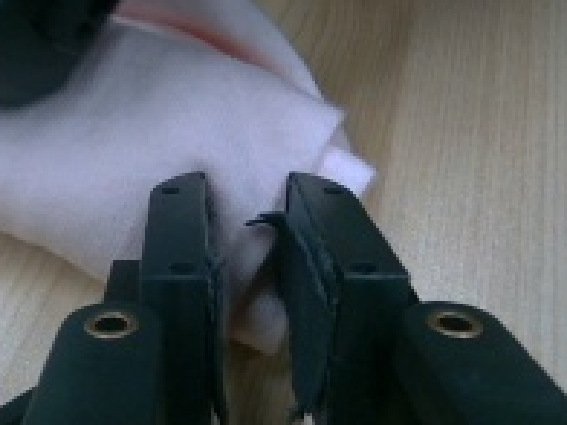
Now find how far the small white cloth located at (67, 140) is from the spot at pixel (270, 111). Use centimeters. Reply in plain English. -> It's about 3.2 cm.
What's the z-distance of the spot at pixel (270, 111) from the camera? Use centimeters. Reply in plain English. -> About 10.2 cm.
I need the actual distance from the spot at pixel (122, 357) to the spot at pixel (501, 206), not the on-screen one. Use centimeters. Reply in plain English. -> Approximately 9.7 cm.
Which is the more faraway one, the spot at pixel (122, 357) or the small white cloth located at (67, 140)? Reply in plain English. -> The small white cloth located at (67, 140) sits farther back.
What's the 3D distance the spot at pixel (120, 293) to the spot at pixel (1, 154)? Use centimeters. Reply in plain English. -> It's about 3.5 cm.
